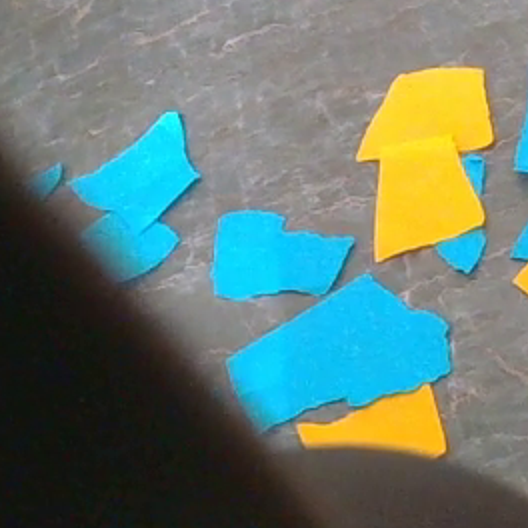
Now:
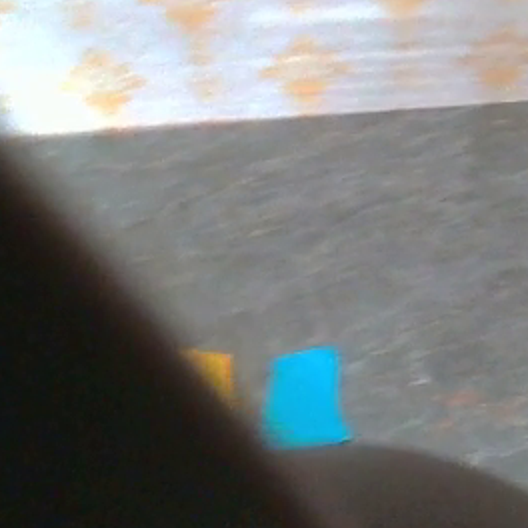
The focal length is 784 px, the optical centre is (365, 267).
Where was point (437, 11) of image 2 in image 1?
out of view
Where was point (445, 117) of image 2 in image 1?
out of view
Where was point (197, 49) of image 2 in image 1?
out of view
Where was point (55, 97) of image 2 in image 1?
out of view
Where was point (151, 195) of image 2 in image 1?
out of view
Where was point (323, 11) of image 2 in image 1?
out of view
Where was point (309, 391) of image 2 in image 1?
out of view
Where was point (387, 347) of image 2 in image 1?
out of view
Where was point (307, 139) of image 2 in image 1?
out of view
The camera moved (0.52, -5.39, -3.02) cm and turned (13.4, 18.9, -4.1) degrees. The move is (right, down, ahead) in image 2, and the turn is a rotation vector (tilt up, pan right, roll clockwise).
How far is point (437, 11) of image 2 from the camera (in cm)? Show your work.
Match in image 1: out of view, so can't triangulate
Depth by eye ≈ 53.7 cm
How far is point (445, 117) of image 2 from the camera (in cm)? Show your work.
Match in image 1: out of view, so can't triangulate
Depth by eye ≈ 57.9 cm
